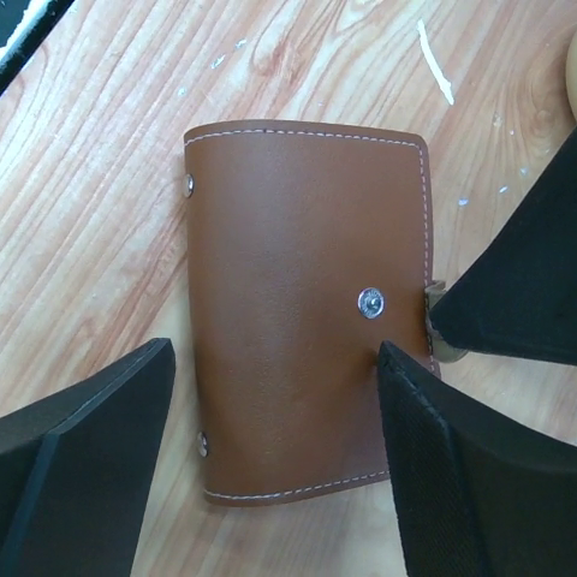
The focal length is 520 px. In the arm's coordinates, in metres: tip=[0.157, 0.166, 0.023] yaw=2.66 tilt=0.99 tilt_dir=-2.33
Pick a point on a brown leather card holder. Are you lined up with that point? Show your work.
Brown leather card holder: pixel (309, 203)
Spot straight below the gripper: (268, 353)
Offset right in the image ≈ 0.011 m
Offset up in the image ≈ 0.043 m
Image right, in the arm's axes = (cos(yaw), sin(yaw)) = (cos(2.66), sin(2.66)) = (-0.886, 0.463)
Image up, in the arm's axes = (-sin(yaw), cos(yaw)) = (-0.463, -0.886)
Move = offset right × image right + offset up × image up = 0.011 × (-0.886, 0.463) + 0.043 × (-0.463, -0.886) = (-0.030, -0.033) m
Target = tip + move = (0.157, 0.166) + (-0.030, -0.033) = (0.127, 0.133) m
Distance to move = √((-0.030)² + (-0.033)²) = 0.045 m
Lined up (within 0.02 m)? 0.045 ≥ 0.02, so no
